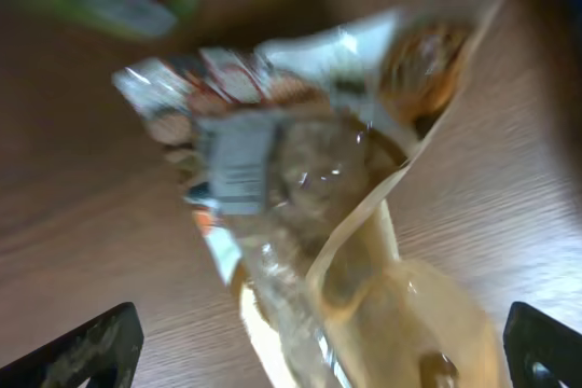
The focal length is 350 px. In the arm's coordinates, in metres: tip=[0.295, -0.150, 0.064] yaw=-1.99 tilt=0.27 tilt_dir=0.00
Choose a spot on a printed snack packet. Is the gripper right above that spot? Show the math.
Printed snack packet: pixel (266, 98)
Going straight down, the gripper lands at: (339, 259)
Offset right in the image ≈ -0.026 m
Offset up in the image ≈ 0.062 m
Image right, in the arm's axes = (cos(yaw), sin(yaw)) = (cos(-1.99), sin(-1.99)) = (-0.407, -0.913)
Image up, in the arm's axes = (-sin(yaw), cos(yaw)) = (0.913, -0.407)
Move = offset right × image right + offset up × image up = -0.026 × (-0.407, -0.913) + 0.062 × (0.913, -0.407) = (0.067, -0.001) m
New position = tip + move = (0.295, -0.150) + (0.067, -0.001) = (0.362, -0.151) m
Length of the move = √(0.067² + (-0.001)²) = 0.067 m
Lined up (within 0.02 m)? 0.067 ≥ 0.02, so no
